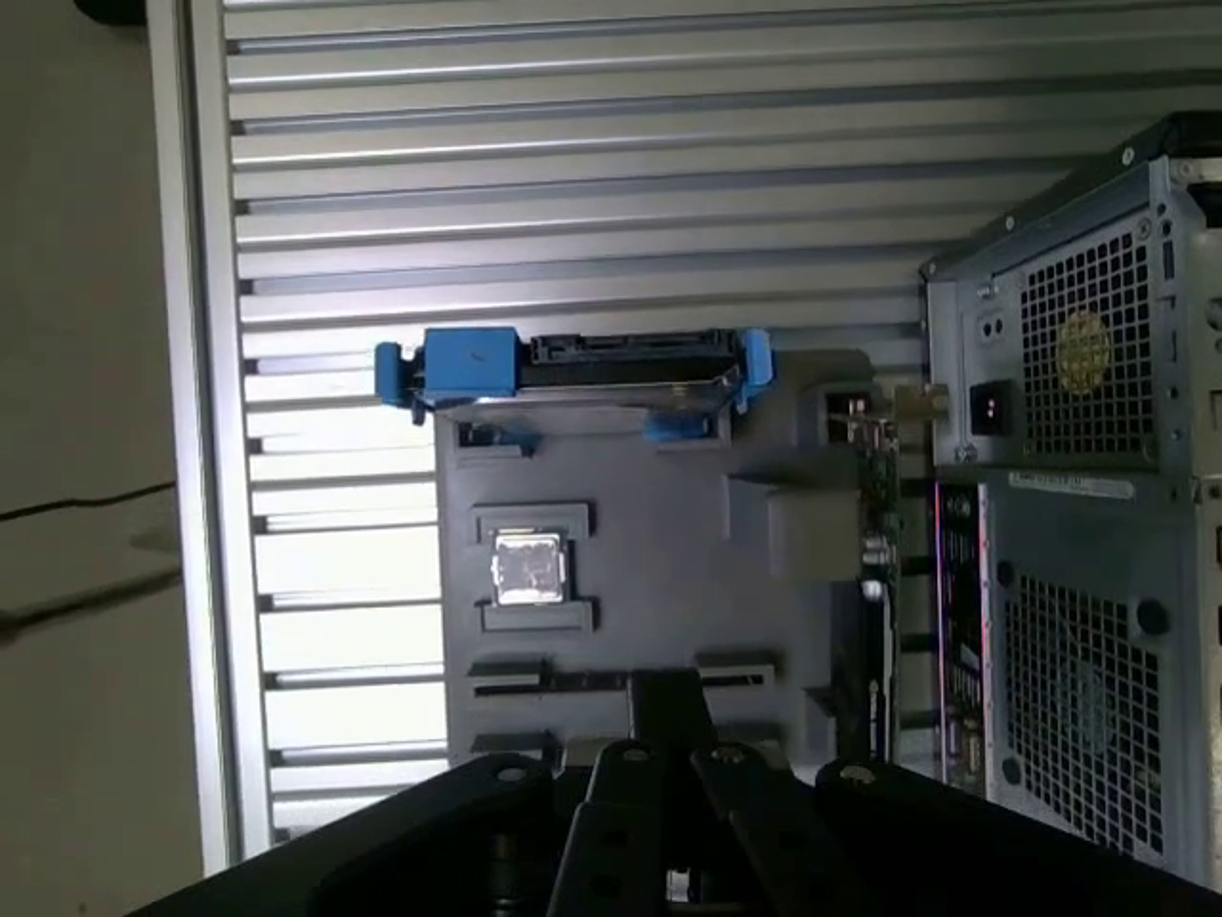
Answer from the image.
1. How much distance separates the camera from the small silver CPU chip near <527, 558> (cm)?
approximately 35.9 centimetres
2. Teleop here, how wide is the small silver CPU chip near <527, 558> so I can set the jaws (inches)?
approximately 1.4 inches
